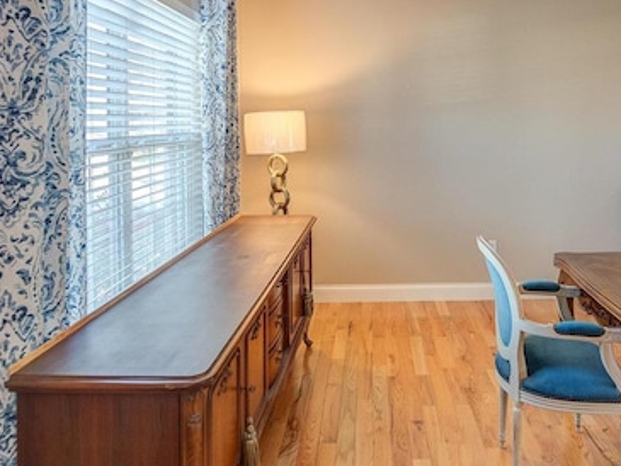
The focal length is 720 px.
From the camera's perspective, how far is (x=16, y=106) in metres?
1.79

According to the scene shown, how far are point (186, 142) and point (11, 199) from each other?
7.91ft

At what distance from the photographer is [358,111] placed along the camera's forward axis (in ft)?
18.0

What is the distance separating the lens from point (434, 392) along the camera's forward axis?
368 centimetres

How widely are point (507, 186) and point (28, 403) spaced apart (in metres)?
4.47

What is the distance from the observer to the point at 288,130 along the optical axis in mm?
4832

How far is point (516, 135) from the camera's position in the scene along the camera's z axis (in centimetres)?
549

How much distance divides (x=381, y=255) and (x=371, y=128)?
985mm

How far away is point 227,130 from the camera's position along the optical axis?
445 centimetres

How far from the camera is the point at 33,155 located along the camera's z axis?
1.82m

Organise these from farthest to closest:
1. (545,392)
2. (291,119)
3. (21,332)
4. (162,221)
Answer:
(291,119) → (162,221) → (545,392) → (21,332)

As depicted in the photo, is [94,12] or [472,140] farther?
[472,140]

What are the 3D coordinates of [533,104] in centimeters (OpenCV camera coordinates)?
(171, -98, 546)

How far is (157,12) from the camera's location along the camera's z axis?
3590mm

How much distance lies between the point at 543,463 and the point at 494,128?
10.5 ft

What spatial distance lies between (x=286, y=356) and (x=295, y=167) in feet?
7.95

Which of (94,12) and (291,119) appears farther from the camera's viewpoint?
(291,119)

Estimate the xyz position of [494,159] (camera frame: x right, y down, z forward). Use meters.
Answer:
(1.42, -0.57, 5.51)

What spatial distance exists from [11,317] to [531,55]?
15.2ft

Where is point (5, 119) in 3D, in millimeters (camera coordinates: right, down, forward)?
(-723, -268, 1777)

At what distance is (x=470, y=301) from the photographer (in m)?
5.55

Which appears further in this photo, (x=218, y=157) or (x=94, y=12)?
(x=218, y=157)

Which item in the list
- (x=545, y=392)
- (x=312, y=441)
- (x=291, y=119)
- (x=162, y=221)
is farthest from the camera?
(x=291, y=119)
